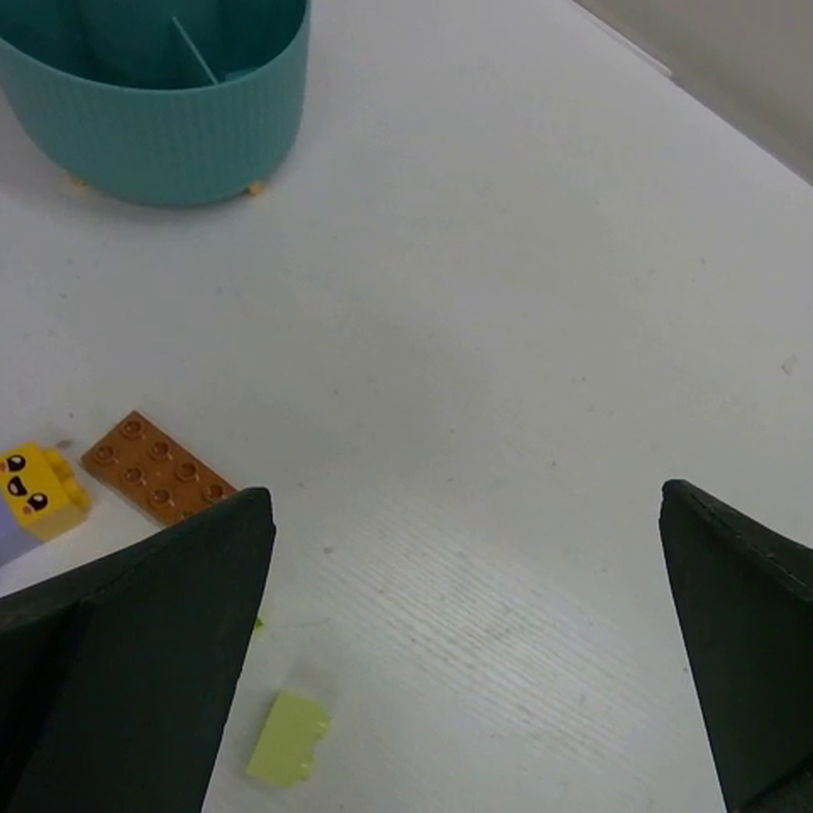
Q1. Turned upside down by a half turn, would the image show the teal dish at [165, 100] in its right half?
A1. Yes

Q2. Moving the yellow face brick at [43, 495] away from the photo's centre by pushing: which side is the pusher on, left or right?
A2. Right

